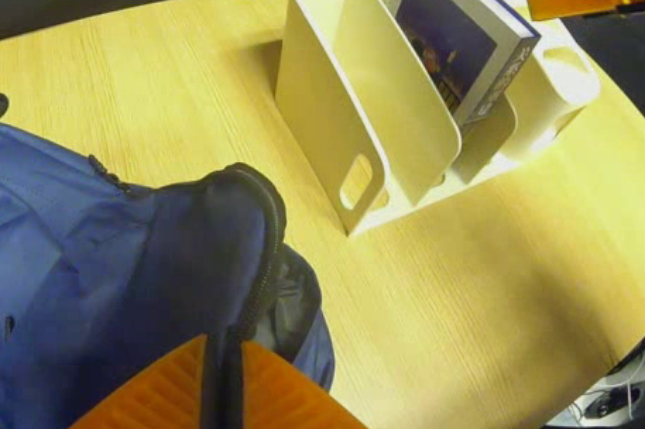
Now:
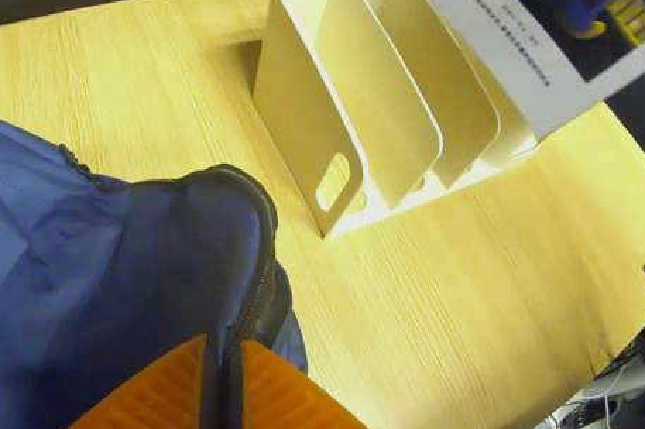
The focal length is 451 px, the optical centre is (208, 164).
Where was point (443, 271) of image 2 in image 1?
[465, 266]
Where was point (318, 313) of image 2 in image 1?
[343, 309]
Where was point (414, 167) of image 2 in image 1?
[434, 163]
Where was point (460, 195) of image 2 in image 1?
[481, 189]
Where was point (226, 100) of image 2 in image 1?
[249, 103]
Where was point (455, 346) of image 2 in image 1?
[477, 339]
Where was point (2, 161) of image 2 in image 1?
[33, 173]
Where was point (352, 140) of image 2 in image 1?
[371, 139]
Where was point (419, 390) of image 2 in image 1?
[443, 381]
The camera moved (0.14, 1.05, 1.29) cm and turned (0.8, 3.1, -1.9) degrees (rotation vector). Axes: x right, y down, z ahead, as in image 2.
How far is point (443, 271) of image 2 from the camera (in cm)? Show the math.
Match in image 1: (465, 266)
Lens distortion: too large to triangulate
Depth ≈ 42.4 cm
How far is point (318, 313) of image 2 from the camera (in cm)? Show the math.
Match in image 1: (343, 309)
Lens distortion: too large to triangulate
Depth ≈ 39.5 cm
